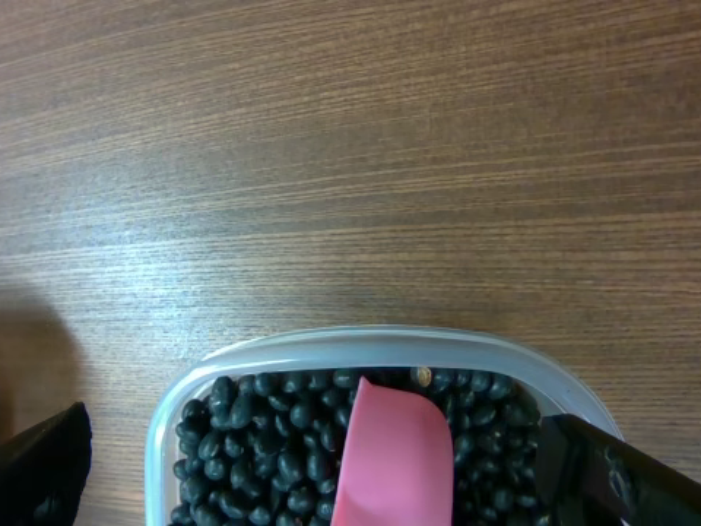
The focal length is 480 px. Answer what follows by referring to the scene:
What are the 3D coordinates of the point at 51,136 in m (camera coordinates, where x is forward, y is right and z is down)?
(0.293, -0.194, -0.082)

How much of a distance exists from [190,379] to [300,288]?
8.3cm

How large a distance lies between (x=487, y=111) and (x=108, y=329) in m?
0.238

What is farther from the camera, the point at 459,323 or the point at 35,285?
the point at 35,285

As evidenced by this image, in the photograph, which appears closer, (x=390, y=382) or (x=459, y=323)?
(x=390, y=382)

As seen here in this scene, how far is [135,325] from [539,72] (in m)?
0.247

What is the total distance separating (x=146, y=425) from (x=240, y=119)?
0.179 m

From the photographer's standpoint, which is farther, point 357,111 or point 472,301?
point 357,111

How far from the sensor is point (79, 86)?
0.290 metres

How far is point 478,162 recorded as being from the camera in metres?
0.222

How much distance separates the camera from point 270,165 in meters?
0.250

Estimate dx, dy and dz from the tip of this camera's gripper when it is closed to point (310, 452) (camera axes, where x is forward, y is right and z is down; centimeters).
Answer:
(7.1, -0.8, 3.2)

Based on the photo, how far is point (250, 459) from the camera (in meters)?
0.167

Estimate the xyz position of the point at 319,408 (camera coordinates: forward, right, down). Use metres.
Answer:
(0.171, -0.012, 0.052)

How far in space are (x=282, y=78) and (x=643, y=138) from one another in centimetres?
17.2

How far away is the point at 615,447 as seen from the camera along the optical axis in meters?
0.079

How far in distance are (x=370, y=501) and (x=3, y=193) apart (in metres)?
0.311

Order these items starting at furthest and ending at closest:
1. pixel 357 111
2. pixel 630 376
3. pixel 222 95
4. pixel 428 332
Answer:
pixel 222 95 → pixel 357 111 → pixel 630 376 → pixel 428 332

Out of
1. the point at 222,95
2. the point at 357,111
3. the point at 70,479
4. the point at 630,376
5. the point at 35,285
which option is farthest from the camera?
the point at 35,285

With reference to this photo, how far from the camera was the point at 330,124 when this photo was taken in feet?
0.796

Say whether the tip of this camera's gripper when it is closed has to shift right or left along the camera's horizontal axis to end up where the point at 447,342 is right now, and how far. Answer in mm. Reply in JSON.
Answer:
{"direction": "right", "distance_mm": 36}

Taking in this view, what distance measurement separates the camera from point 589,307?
0.206 metres

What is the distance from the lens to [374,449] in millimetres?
146

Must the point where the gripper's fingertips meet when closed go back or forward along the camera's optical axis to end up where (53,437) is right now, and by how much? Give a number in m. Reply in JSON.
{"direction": "back", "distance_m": 0.017}

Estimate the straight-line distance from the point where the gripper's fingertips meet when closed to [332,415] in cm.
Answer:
7.9

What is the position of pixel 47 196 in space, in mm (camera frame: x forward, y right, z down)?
(291, -195, -43)

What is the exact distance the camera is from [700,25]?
0.202 meters
